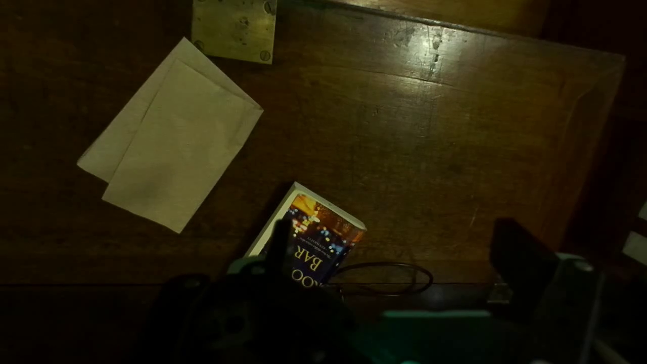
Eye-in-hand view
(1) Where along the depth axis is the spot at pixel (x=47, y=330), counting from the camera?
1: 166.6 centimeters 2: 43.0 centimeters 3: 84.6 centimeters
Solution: 2: 43.0 centimeters
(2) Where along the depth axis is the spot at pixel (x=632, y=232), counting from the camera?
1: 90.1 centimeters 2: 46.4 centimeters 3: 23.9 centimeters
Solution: 1: 90.1 centimeters
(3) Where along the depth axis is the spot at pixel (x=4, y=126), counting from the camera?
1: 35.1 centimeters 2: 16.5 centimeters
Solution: 1: 35.1 centimeters
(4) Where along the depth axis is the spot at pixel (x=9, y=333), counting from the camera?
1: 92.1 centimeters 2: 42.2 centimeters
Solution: 2: 42.2 centimeters
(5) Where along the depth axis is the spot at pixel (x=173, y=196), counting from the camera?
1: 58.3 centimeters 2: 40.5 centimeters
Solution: 2: 40.5 centimeters
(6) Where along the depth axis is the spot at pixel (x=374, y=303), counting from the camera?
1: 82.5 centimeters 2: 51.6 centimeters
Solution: 2: 51.6 centimeters
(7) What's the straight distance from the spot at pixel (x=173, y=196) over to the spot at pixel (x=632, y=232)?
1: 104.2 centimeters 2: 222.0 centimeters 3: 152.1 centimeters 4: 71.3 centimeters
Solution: 1: 104.2 centimeters
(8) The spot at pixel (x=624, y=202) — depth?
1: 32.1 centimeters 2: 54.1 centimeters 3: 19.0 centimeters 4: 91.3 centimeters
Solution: 4: 91.3 centimeters
